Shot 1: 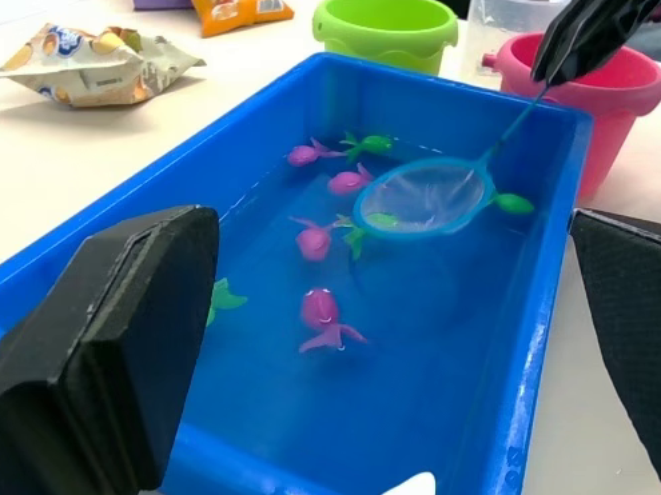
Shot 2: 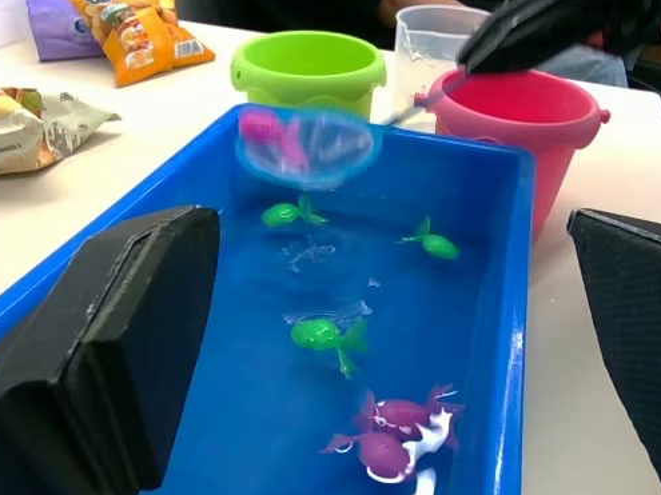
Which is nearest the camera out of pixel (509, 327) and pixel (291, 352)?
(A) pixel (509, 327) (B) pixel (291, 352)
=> (A) pixel (509, 327)
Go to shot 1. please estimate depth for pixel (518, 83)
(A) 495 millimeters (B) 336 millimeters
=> (B) 336 millimeters
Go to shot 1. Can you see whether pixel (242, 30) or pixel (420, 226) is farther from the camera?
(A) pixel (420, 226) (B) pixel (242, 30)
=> (B) pixel (242, 30)
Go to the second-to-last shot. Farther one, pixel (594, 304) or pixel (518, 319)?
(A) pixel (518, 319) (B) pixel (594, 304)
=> (A) pixel (518, 319)
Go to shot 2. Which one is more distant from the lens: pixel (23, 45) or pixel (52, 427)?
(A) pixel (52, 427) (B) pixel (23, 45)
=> (B) pixel (23, 45)
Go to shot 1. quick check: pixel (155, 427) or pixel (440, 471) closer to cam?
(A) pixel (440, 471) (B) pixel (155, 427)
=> (B) pixel (155, 427)
